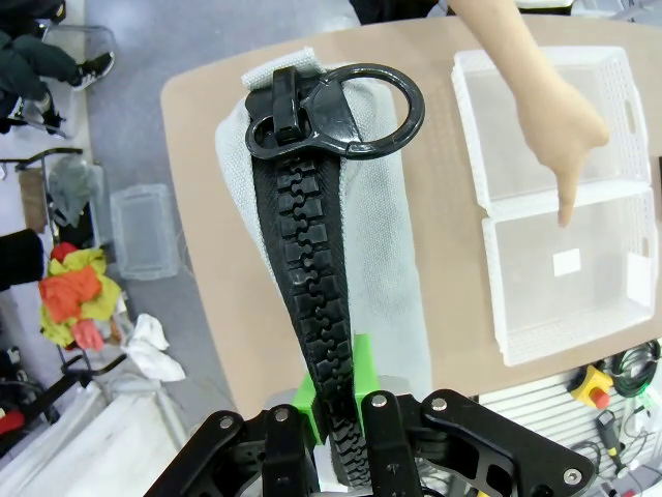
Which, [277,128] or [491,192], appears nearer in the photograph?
[277,128]

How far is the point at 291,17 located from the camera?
122.8cm

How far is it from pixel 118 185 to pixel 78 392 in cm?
117.8

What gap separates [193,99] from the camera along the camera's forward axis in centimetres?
50.6

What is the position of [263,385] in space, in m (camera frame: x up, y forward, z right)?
(-0.218, 0.591, -0.115)

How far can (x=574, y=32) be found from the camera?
43.3 centimetres

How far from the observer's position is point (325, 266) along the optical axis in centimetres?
11.3

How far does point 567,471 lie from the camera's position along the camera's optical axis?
0.066m

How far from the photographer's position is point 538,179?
489 millimetres

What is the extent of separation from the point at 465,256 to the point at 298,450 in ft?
1.586

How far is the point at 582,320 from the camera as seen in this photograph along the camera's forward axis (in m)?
0.508

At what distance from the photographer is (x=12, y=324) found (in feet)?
5.488

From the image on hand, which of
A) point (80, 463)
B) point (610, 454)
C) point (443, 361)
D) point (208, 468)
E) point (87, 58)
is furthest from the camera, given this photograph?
point (87, 58)

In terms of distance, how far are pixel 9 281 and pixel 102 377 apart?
790 millimetres

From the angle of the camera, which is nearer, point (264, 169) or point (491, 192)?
point (264, 169)

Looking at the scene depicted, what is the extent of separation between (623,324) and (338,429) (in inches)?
22.21

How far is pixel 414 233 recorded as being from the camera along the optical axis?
524 millimetres

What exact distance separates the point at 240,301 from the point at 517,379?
18.66 inches

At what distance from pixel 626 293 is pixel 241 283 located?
2.129ft

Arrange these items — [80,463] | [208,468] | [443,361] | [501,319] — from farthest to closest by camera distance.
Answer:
[80,463] > [443,361] > [501,319] > [208,468]

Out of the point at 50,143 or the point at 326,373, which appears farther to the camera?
the point at 50,143

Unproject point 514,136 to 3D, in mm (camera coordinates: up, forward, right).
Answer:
(170, 480, 263)

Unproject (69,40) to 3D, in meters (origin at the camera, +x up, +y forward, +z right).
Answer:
(1.038, 1.286, -1.278)
